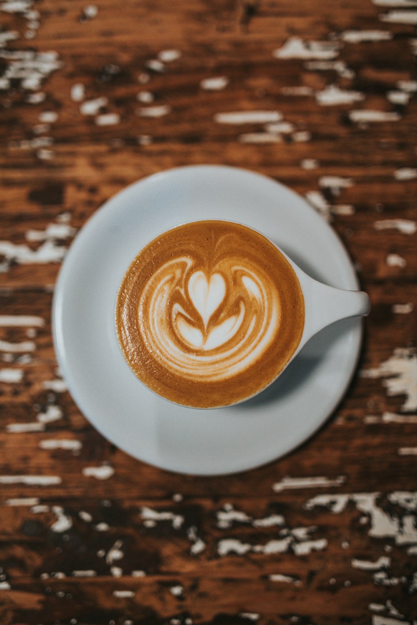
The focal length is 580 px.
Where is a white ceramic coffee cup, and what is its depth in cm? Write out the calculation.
Position in the image: (314, 303)
Edge pixels: (141, 381), (360, 291)
Span in pixels = sqrt((360 - 141)**2 + (381 - 291)**2) = 237 px
Real span ~ 10.2 cm
Depth = focal length * real span / span in pixels = 580 * 10.2 / 237 = 25.0 cm
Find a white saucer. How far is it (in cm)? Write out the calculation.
Position in the image: (123, 388)
Edge pixels: (161, 173), (235, 471)
Span in pixels = sqrt((235 - 161)**2 + (471 - 173)**2) = 307 px
Real span ~ 15.0 cm
Depth = focal length * real span / span in pixels = 580 * 15.0 / 307 = 28.3 cm
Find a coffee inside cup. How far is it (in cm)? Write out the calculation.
Position in the image: (209, 314)
Edge pixels: (134, 372), (282, 256)
Span in pixels = sqrt((282 - 134)**2 + (372 - 256)**2) = 188 px
Real span ~ 8.3 cm
Depth = focal length * real span / span in pixels = 580 * 8.3 / 188 = 25.6 cm
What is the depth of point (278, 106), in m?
0.325
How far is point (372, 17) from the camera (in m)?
0.328
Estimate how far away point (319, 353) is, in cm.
28.3
